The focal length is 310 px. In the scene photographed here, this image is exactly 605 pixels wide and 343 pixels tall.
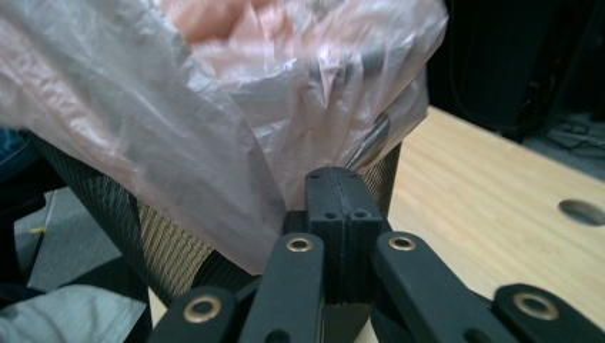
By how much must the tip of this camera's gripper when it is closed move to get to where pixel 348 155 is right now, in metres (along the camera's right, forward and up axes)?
(0.014, 0.040, 0.014)

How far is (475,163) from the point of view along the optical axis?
493mm

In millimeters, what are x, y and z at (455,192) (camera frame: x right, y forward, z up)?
(221, 444, -30)

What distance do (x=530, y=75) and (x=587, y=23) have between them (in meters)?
0.251

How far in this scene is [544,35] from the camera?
1329mm

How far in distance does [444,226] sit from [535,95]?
5.271 feet

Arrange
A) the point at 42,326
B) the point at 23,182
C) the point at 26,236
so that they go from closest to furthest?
1. the point at 42,326
2. the point at 23,182
3. the point at 26,236

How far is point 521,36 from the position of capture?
1370mm

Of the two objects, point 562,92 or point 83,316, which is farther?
point 562,92

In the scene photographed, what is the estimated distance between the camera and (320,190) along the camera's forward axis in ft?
0.312

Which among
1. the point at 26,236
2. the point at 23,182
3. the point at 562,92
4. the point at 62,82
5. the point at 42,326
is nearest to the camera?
the point at 62,82

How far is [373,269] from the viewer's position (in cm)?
7.7

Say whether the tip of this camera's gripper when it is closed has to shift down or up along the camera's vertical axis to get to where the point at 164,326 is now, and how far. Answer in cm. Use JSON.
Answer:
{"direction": "down", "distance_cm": 1.9}

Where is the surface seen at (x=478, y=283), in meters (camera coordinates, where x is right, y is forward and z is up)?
(0.188, 0.327, -0.119)

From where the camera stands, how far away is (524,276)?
0.330 meters

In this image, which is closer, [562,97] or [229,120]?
[229,120]

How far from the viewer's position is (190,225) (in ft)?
0.358

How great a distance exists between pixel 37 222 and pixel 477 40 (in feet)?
7.086

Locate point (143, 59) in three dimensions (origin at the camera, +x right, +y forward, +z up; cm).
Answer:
(-4.6, 9.0, 3.3)

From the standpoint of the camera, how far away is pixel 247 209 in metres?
0.113

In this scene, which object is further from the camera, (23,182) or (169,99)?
(23,182)

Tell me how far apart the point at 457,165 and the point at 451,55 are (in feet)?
4.261

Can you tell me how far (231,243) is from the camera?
11.7cm

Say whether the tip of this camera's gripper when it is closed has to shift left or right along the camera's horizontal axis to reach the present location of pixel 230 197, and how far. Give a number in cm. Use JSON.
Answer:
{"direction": "left", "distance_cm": 3.4}

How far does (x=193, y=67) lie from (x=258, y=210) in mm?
54

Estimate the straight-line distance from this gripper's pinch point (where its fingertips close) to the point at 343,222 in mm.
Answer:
34

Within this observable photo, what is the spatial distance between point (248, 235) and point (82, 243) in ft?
4.712
